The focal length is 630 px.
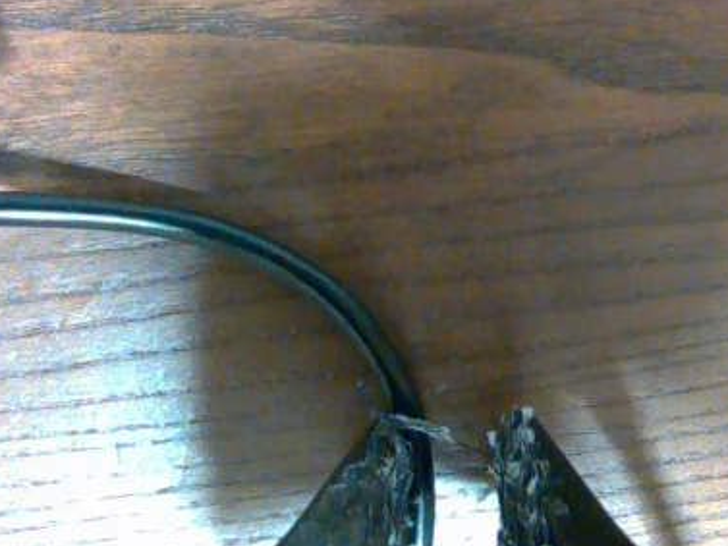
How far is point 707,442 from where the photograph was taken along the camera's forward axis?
97mm

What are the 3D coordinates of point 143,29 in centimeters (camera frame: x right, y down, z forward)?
(-3.0, -3.4, 9.0)

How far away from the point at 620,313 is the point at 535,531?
1.67 inches

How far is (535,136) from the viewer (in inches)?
3.52

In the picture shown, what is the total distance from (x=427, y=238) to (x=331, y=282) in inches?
0.62

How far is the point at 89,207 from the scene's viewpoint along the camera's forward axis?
0.307 feet

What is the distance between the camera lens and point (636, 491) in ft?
0.323

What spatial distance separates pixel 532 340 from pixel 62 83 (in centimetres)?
7.7

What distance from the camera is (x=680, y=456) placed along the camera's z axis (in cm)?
9.7

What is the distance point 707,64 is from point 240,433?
90 millimetres

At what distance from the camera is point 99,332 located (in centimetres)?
9.8

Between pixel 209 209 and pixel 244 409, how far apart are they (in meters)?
0.031

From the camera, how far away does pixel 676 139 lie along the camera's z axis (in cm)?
8.8

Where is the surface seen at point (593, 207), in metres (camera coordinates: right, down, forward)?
(0.035, -0.010, 0.091)

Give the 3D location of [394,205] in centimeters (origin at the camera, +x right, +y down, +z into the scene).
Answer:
(0.5, -1.0, 9.2)

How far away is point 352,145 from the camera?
0.298ft

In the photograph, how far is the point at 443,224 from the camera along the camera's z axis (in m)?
0.092

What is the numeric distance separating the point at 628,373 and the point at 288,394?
5.3 centimetres
